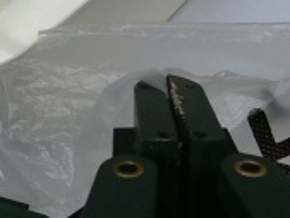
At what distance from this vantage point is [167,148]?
3.11 inches

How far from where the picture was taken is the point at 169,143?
7.9cm

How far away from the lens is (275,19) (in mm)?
314

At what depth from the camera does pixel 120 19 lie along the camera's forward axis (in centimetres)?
27.6

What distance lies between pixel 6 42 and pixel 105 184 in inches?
13.62

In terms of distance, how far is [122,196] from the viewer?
0.06 m

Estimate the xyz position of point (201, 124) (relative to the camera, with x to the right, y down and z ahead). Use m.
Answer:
(0.012, 0.003, 0.083)

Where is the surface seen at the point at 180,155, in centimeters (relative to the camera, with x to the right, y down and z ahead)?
(0.8, 1.0, 8.2)

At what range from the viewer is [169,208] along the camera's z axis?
80mm

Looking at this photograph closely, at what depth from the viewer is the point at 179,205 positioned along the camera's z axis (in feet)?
0.27

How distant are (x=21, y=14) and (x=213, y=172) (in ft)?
1.20

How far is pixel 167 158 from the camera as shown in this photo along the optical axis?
0.08m

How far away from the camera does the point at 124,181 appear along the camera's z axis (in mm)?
67

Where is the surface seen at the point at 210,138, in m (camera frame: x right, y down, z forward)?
(0.013, 0.006, 0.078)
